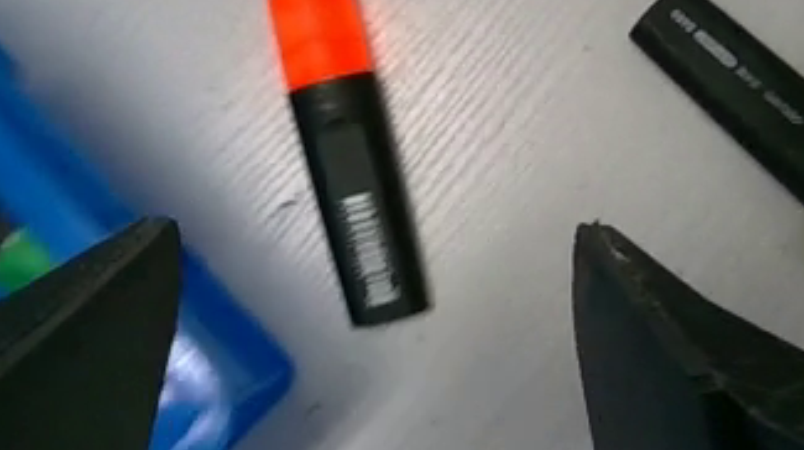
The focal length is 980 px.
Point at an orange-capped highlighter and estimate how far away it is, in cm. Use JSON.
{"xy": [335, 92], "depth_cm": 28.7}
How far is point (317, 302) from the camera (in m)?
0.30
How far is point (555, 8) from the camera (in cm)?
29.8
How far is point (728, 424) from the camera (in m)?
0.08
